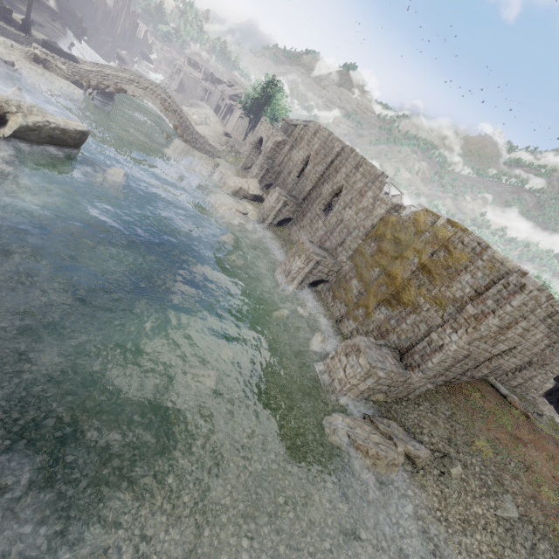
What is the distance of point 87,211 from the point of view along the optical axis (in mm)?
16688

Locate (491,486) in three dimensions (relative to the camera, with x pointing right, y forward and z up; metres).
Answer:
(9.98, 13.17, -9.73)

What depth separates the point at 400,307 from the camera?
1667 centimetres

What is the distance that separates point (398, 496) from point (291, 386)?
6076 mm

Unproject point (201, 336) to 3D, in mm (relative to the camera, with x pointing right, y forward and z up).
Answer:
(-3863, 13812, -2827)

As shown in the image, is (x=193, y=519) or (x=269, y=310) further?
(x=269, y=310)

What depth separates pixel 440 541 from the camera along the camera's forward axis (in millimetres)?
10633

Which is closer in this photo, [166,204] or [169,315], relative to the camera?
[169,315]

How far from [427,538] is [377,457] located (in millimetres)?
3164

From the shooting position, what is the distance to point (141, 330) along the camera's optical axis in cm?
1228

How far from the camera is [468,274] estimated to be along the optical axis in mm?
14336

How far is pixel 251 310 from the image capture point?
17547 mm

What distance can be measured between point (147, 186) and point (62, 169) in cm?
621

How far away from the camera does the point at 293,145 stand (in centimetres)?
3394

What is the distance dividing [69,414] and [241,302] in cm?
1051

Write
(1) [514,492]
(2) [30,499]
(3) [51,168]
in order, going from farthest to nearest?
(3) [51,168] → (1) [514,492] → (2) [30,499]

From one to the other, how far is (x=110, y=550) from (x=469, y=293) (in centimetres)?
1645

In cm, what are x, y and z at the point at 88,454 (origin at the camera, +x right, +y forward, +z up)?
(-529, 775, -485)

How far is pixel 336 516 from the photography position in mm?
9836

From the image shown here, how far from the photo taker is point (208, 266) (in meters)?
19.1

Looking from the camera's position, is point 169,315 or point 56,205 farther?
point 56,205

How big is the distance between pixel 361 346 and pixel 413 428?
5395 millimetres

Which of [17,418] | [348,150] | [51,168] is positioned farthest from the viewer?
[348,150]
